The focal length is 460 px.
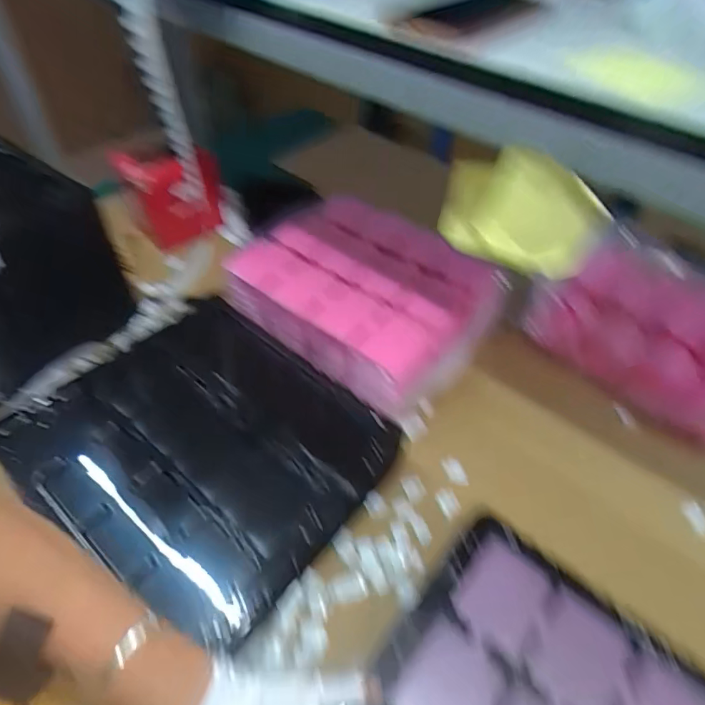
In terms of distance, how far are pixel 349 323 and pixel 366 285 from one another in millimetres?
98

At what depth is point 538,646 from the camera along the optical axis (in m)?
0.43

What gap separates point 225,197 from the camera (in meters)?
0.94

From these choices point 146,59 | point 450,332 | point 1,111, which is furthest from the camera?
point 1,111

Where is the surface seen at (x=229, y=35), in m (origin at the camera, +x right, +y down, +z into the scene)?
(-0.113, -0.293, 0.426)

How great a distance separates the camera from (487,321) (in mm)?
731

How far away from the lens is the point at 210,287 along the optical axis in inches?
35.45

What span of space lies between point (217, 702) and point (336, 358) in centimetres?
43.5

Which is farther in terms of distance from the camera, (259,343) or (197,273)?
(197,273)

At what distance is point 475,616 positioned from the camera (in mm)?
445

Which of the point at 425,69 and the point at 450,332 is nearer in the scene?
the point at 425,69

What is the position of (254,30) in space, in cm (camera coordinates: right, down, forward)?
(-8.4, -27.6, 39.6)

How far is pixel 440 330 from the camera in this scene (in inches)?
26.24

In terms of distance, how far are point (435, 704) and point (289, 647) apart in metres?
0.16

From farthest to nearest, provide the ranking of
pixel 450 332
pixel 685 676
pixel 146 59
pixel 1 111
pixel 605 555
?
pixel 1 111 > pixel 450 332 > pixel 605 555 > pixel 146 59 > pixel 685 676

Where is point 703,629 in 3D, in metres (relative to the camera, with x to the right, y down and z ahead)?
(0.382, 0.301, 0.502)

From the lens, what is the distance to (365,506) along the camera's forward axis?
23.69 inches

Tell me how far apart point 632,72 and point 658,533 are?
515 mm

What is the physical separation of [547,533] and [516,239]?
40.9cm

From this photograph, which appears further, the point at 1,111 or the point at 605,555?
the point at 1,111

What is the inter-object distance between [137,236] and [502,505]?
80.4cm

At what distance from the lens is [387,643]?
44.6cm

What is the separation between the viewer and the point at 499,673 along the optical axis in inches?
16.51
